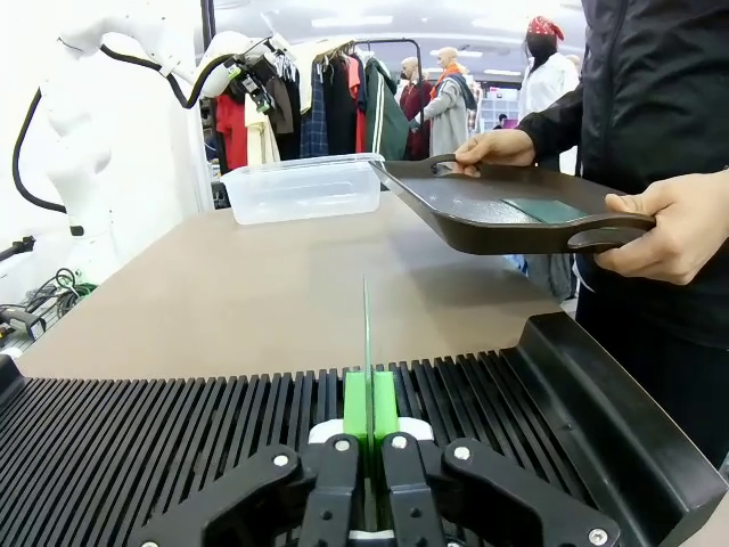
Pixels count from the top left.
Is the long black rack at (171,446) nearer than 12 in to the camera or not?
Yes.
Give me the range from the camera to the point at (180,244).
Roughly 69.7 cm from the viewpoint.
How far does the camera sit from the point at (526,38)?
The camera is 198.0 cm from the point at (526,38).
